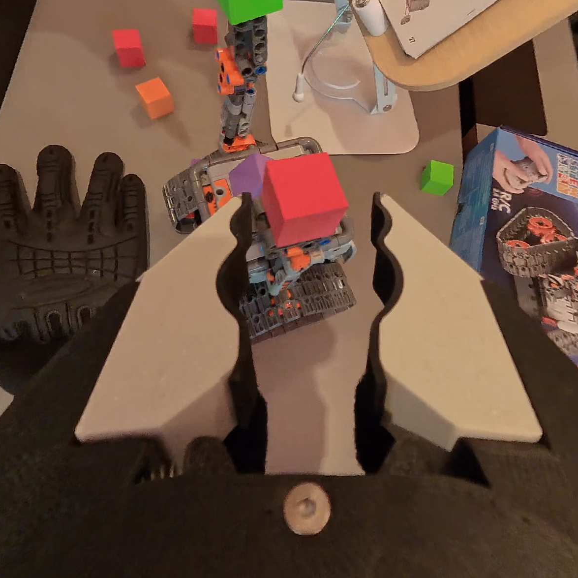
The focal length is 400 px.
1. The spot at pixel (473,15) closer than 400 mm to the lens?
Yep
2. Give me the range from the camera to the spot at pixel (341,427). Give it in millimeters. Use a full sentence.
Relative to the camera, the spot at pixel (341,427) sits at a depth of 348 mm.
3. How much extra depth does the spot at pixel (349,15) have over the spot at pixel (290,262)? Give it in millimeters. Use a full sentence.
From the camera, the spot at pixel (349,15) is more distant than the spot at pixel (290,262) by 219 mm.
4. Is it the spot at pixel (263,532) or the spot at pixel (354,377) that's closer to the camera? Use a full sentence.
Of the spot at pixel (263,532) and the spot at pixel (354,377), the one in front from the camera's view is the spot at pixel (263,532).
5. What's the as-the-crow-flies distance from the spot at pixel (290,262) to the spot at pixel (354,377)? Give it in millimeters. Use a full sentence.
The real-world distance between the spot at pixel (290,262) and the spot at pixel (354,377) is approximately 182 mm.
6. Quick sanity check: the spot at pixel (77,474) more than 100 mm out from the camera?
Nope
7. How far do you reckon the spot at pixel (473,15) is from the spot at pixel (77,474)? Give it in millimeters. Use a full sentence.
From the spot at pixel (473,15) to the spot at pixel (77,474) it is 278 mm.
